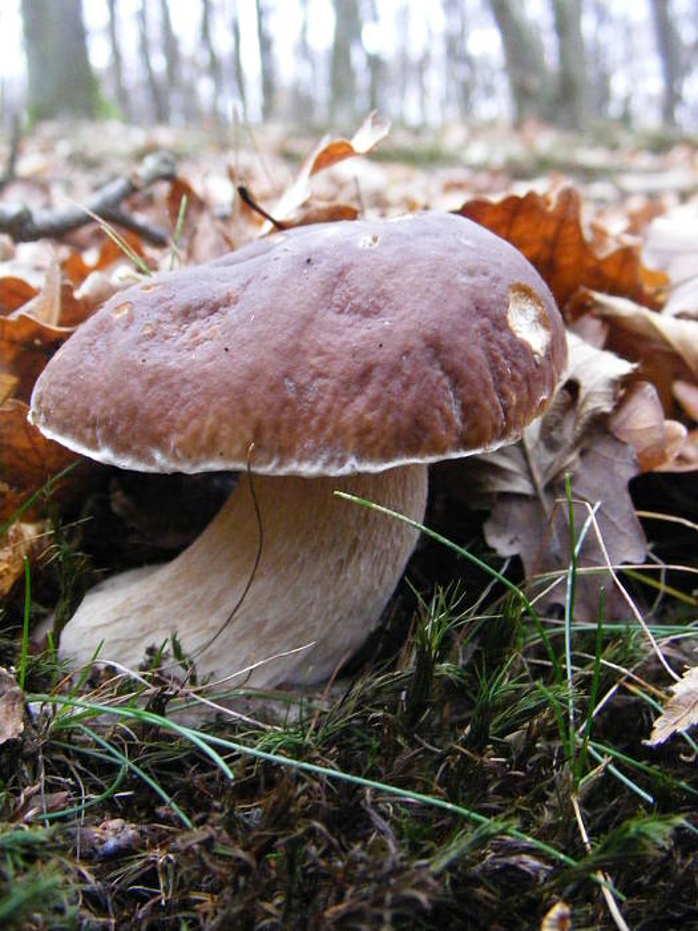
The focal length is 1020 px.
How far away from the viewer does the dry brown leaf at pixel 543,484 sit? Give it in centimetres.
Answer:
Approximately 26.4 centimetres.
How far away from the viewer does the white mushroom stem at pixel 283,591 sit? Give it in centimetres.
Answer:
Approximately 23.7 centimetres.
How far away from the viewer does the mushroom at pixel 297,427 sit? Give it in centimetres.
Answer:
Approximately 19.4 centimetres.
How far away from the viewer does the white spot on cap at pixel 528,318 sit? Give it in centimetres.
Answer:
Approximately 21.6 centimetres.
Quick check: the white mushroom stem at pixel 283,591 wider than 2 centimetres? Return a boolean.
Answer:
True
